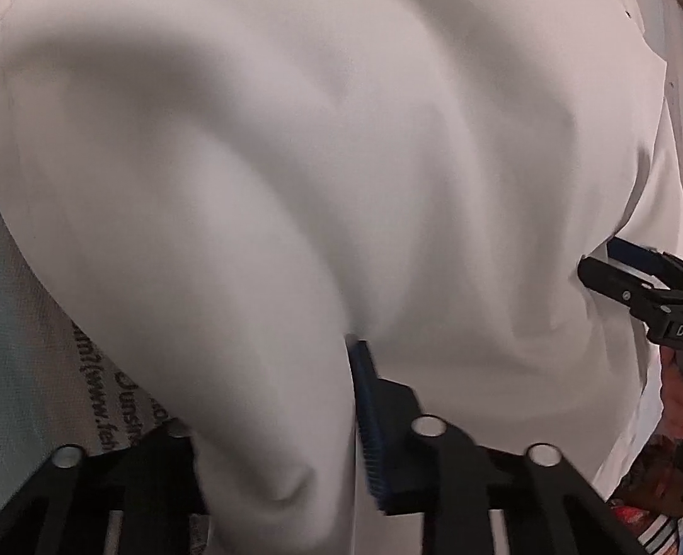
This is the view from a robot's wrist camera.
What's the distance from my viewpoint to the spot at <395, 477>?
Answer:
The camera is 7.0 centimetres from the spot at <395, 477>.
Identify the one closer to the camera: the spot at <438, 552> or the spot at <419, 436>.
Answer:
The spot at <438, 552> is closest.
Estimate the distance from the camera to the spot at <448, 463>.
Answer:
7.1 centimetres.
